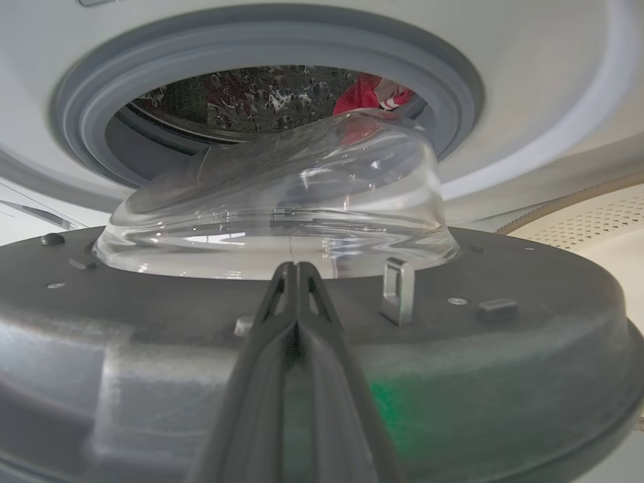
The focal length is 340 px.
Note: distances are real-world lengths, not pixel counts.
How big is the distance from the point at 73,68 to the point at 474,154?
226mm

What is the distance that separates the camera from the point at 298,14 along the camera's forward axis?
0.109m

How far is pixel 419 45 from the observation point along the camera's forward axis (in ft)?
0.397

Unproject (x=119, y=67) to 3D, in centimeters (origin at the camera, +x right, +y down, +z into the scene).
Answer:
(-8.7, -7.5, 13.2)

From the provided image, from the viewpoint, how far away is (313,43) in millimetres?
120

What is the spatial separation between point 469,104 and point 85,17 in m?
0.158

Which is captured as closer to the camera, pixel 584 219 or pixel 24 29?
pixel 24 29

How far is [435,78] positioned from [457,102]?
23 mm

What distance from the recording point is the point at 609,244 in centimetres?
32.6

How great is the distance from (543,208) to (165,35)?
0.309 meters

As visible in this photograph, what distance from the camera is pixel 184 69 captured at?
0.436 ft

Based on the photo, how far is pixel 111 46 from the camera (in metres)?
0.122

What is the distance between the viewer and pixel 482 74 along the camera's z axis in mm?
134

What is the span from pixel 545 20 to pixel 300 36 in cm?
7.6

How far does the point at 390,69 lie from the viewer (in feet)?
0.434

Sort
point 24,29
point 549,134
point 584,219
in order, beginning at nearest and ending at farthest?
point 24,29 < point 549,134 < point 584,219

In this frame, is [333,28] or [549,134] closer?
[333,28]

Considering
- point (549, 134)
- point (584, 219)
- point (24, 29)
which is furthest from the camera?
point (584, 219)

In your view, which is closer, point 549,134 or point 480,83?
point 480,83

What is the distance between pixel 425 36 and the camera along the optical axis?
11.6cm

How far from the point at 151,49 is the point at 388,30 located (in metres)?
0.090

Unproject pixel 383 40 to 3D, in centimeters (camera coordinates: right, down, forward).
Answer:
(2.1, -7.0, 11.8)

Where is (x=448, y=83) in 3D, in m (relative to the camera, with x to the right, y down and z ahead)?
(0.051, -0.064, 0.140)
